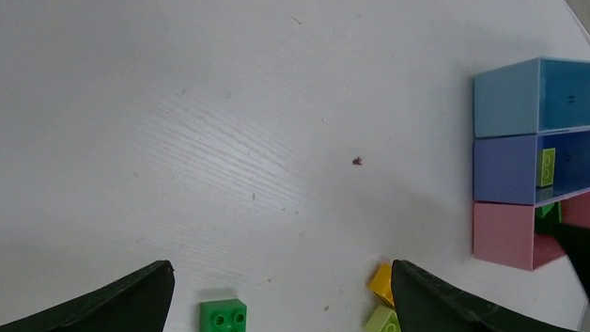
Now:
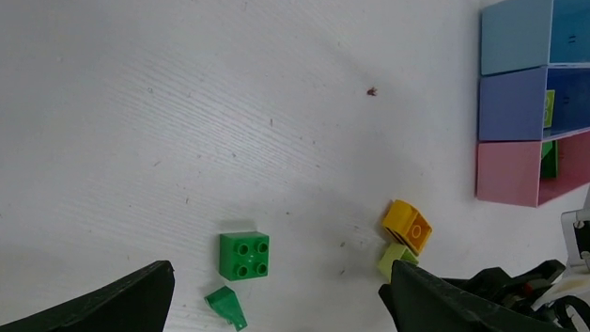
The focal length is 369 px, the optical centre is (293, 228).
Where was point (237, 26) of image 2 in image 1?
[221, 113]
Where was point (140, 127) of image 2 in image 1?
[125, 208]
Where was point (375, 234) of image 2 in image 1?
[361, 297]
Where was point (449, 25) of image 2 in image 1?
[439, 93]
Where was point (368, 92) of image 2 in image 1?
[354, 162]
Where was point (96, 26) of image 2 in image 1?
[88, 124]
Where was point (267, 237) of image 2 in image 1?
[245, 307]
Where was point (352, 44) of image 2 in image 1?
[337, 119]
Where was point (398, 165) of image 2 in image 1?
[387, 228]
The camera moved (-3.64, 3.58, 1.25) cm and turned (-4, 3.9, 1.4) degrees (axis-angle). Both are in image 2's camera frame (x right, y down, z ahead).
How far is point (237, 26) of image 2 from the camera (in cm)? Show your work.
In image 1: (221, 113)
Lens distortion: small
Without the rotation = (221, 113) rotated by (4, -3.9, -1.4) degrees = (189, 84)
Parallax in y = 84 - 26 = 58 px
Pixels from centre = 84 - 228 = -144 px
Depth = (focal length * move down - pixels from centre * move ahead) / parallax = (369 * 3.58 - (-144) * 1.25) / 58 = (1321.02 - (-180)) / 58 = 1501.02 / 58 = 25.9 cm
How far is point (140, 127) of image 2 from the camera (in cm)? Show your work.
In image 1: (125, 208)
Lens distortion: small
Without the rotation = (125, 208) rotated by (4, -3.9, -1.4) degrees = (92, 185)
Parallax in y = 185 - 127 = 58 px
Pixels from centre = 185 - 228 = -43 px
Depth = (focal length * move down - pixels from centre * move ahead) / parallax = (369 * 3.58 - (-43) * 1.25) / 58 = (1321.02 - (-53.75)) / 58 = 1374.77 / 58 = 23.7 cm
